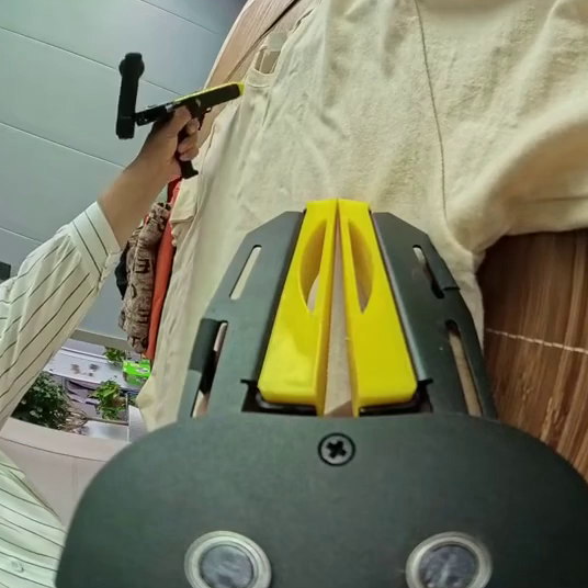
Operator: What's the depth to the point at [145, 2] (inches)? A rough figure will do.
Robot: approx. 51 inches
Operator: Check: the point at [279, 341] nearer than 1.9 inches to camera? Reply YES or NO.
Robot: NO
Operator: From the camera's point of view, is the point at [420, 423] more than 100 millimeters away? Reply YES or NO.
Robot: NO
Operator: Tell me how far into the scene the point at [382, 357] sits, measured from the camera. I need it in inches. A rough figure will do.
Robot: approx. 3 inches
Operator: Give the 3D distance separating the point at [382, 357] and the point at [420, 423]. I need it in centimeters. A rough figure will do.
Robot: approx. 2 centimeters
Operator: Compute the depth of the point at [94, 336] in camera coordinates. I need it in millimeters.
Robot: approx. 1671 millimeters
